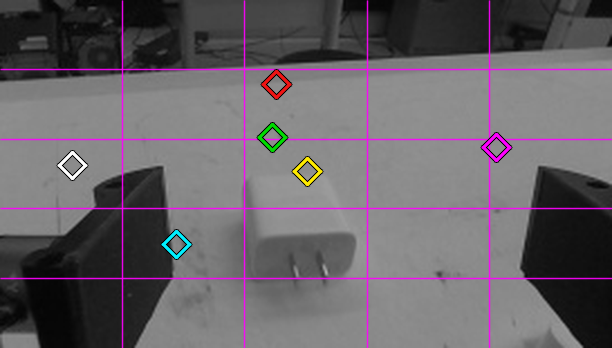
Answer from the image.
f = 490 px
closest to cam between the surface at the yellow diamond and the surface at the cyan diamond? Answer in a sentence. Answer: In this photo, of the surface at the yellow diamond and the surface at the cyan diamond, the one closer to the camera is the surface at the cyan diamond.
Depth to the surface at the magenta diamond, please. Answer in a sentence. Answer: Measured from the camera, the surface at the magenta diamond is 14.3 inches away.
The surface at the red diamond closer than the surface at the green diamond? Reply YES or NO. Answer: NO.
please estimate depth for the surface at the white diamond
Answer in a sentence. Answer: From the viewpoint of this photo, the surface at the white diamond is 11.5 inches away.
